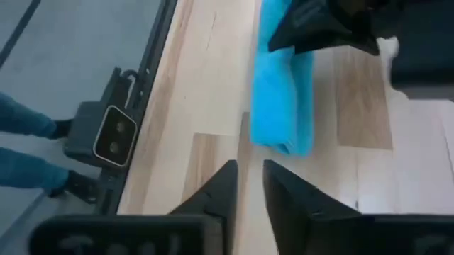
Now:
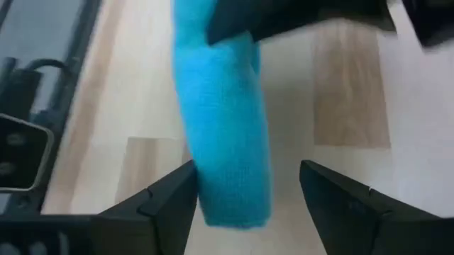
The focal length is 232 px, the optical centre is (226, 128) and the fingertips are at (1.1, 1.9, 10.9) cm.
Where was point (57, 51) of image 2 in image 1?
[133, 63]
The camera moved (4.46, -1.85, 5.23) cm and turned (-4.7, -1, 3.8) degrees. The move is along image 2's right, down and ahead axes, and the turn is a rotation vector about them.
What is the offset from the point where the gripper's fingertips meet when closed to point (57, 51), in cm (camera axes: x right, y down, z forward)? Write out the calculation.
In image 1: (133, 63)
Lens distortion: small
With the camera's turn undone = (133, 63) rotated by (4.7, 1, -3.8) degrees = (131, 49)
Parallax in x = 131 - 57 = 74 px
Pixels from centre = 131 - 226 = -95 px
Depth = (focal length * move right - pixels from centre * move ahead) / parallax = (232 * 4.46 - (-95) * 5.23) / 74 = (1034.72 - (-496.85)) / 74 = 1531.57 / 74 = 20.7 cm
Right of the camera: about -15.4 cm
Down from the camera: about -7.0 cm
From the fingertips = (right, down, depth) - fingertips = (-15.4, -7.0, 20.7) - (1.1, 1.9, 10.9) = (-16.5, -8.9, 9.8) cm
If I closed now, would that point be between the fingertips? no
